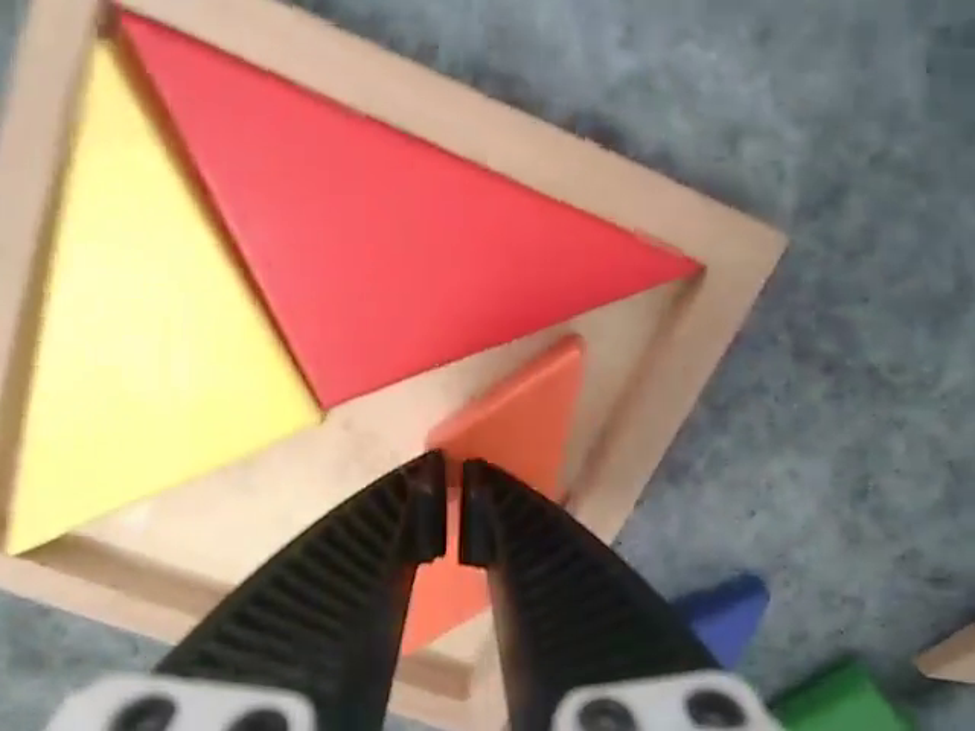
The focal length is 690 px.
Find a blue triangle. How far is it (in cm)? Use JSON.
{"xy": [725, 612], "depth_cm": 14.1}
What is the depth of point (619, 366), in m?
0.129
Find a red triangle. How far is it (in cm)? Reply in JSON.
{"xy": [401, 259], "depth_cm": 11.4}
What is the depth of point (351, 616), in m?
0.087
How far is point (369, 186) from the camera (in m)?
0.110
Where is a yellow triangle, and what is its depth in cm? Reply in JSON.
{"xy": [168, 379], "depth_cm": 12.3}
